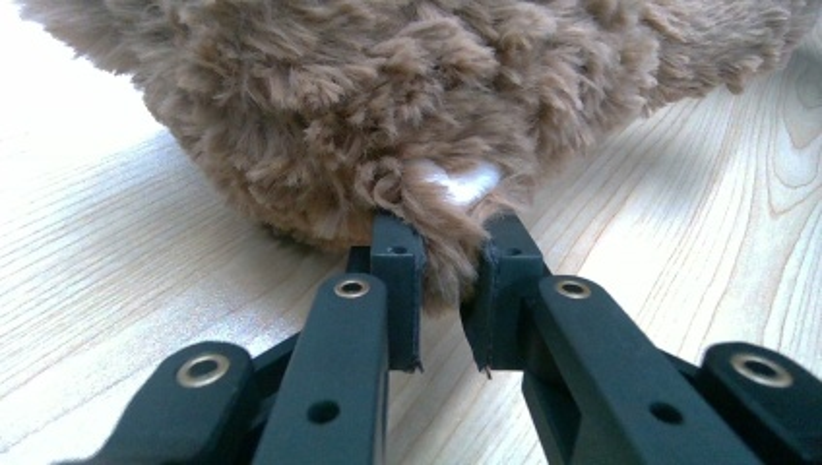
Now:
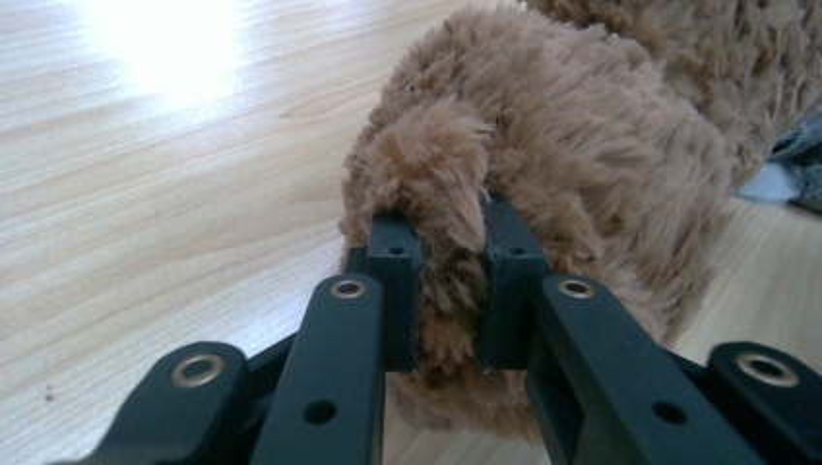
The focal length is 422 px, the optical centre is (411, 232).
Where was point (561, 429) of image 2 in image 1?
on the gripper
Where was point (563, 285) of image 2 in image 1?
on the gripper
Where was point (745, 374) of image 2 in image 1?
on the gripper
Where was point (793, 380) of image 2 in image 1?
on the gripper
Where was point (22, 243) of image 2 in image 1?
out of view
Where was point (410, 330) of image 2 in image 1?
on the gripper
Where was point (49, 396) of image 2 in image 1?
out of view
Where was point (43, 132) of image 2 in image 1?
out of view
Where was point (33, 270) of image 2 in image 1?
out of view
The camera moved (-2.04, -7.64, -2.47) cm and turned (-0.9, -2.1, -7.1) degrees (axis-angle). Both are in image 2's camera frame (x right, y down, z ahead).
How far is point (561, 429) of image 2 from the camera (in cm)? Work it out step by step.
In image 1: it moves with the camera, so can't triangulate
Estimated depth ≈ 6.6 cm
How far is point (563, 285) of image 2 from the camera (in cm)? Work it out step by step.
In image 1: it moves with the camera, so can't triangulate
Estimated depth ≈ 7.5 cm
